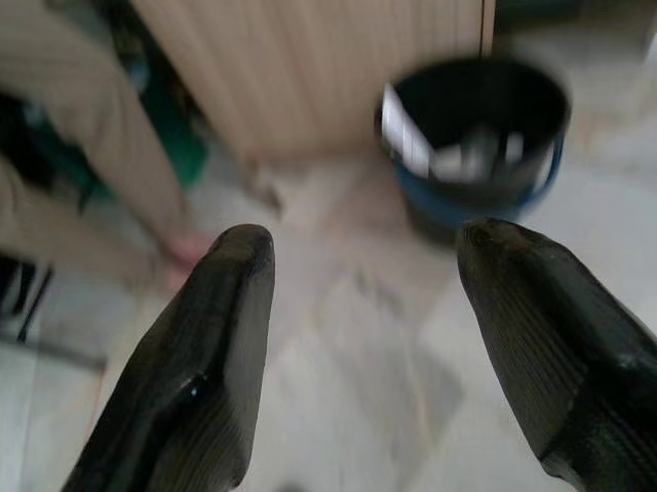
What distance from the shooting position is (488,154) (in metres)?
0.773

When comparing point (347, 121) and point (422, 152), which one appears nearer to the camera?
point (422, 152)

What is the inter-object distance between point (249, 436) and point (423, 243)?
2.610 ft

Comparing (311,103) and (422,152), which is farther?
(311,103)

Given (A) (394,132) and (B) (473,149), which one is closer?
(A) (394,132)

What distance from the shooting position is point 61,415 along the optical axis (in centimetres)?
87.9

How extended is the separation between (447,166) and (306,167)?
0.352m

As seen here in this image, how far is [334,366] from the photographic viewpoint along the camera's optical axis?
0.765m

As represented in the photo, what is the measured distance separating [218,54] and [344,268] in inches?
18.53

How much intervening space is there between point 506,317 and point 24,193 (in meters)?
0.741

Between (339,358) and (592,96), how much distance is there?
0.773m

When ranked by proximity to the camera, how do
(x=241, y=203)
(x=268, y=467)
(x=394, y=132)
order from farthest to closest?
1. (x=241, y=203)
2. (x=268, y=467)
3. (x=394, y=132)

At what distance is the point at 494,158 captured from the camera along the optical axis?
76.8 centimetres

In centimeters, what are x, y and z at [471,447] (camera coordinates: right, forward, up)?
(22.7, 63.8, -31.7)

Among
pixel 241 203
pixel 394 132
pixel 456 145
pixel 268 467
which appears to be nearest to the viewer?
pixel 394 132

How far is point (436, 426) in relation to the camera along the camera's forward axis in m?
0.665

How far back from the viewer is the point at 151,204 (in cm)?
79.6

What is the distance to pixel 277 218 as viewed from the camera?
957mm

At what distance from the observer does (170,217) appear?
2.735 ft

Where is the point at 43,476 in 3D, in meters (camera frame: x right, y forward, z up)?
(-0.565, 0.833, -0.469)

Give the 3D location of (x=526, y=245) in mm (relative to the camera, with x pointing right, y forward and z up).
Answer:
(36, 74, 0)

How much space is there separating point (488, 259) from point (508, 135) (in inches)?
30.60

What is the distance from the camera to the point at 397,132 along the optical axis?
2.002ft
